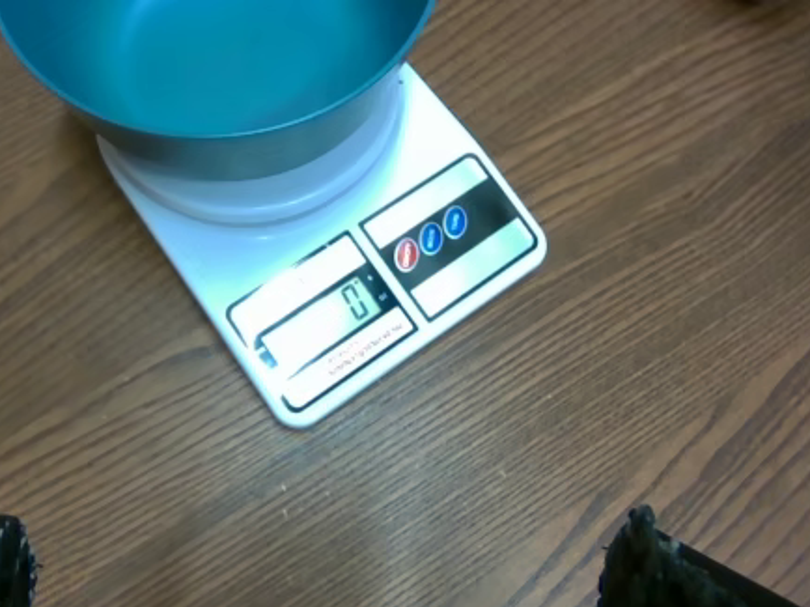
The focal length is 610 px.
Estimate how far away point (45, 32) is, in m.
0.232
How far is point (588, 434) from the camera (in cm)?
27.5
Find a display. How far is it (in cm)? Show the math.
Location: (346, 309)
Edges: (267, 361), (371, 291)
Apparent span = sqrt((371 - 267)^2 + (361 - 291)^2) = 125 px
Physical span: about 5.6 cm
Depth = focal length * physical span / apparent span = 610 * 5.6 / 125 = 27.3 cm
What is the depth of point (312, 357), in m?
0.264
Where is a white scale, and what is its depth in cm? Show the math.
Location: (340, 254)
Edges: (193, 291), (453, 116)
Apparent span = sqrt((453 - 193)^2 + (291 - 116)^2) = 313 px
Physical span: about 14.9 cm
Depth = focal length * physical span / apparent span = 610 * 14.9 / 313 = 29.0 cm
